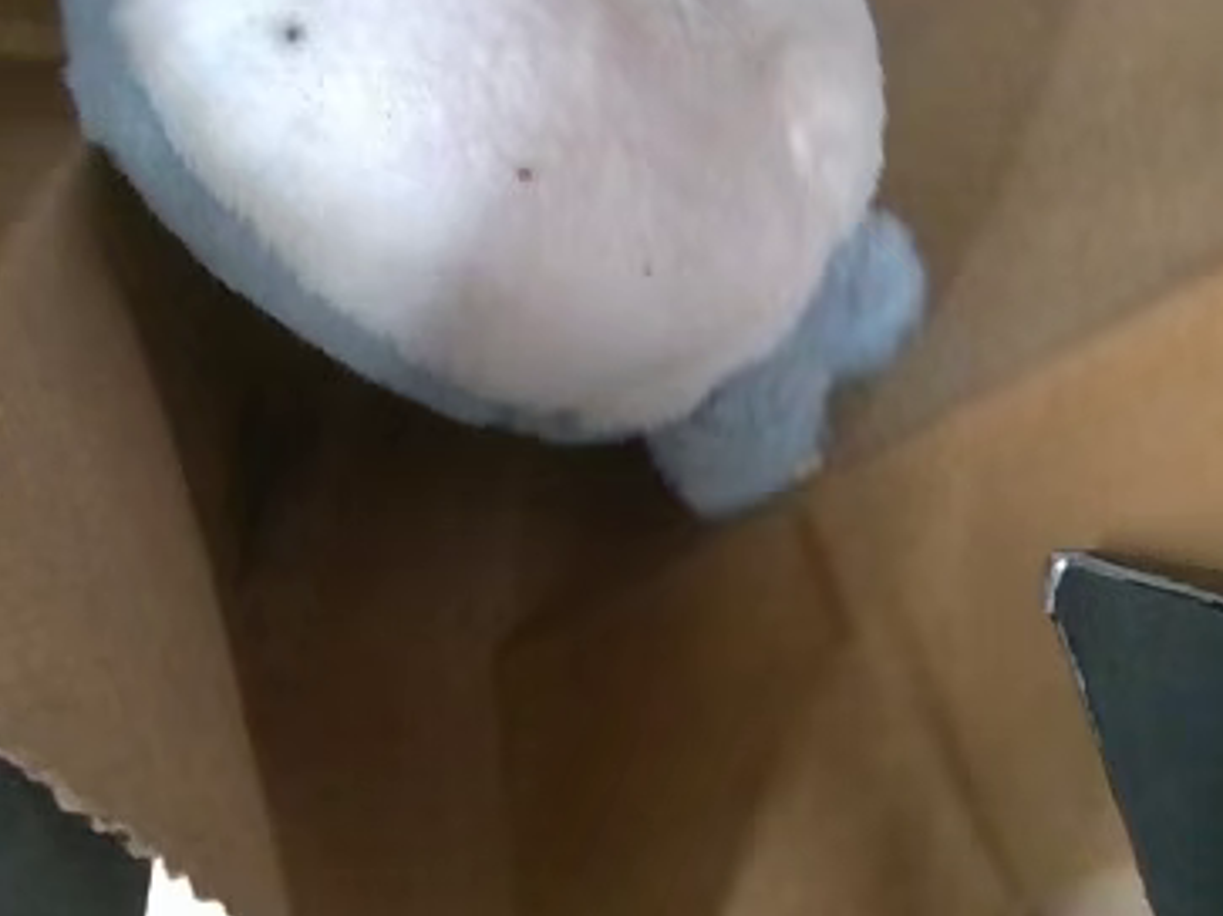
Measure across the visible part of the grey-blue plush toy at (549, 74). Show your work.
True size ≈ 6.8 cm
Edges: (69, 74), (884, 74)
Size in the image = 884 - 69 = 815 px
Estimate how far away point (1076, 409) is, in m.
0.113
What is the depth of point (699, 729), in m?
0.113
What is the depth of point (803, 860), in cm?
10.5
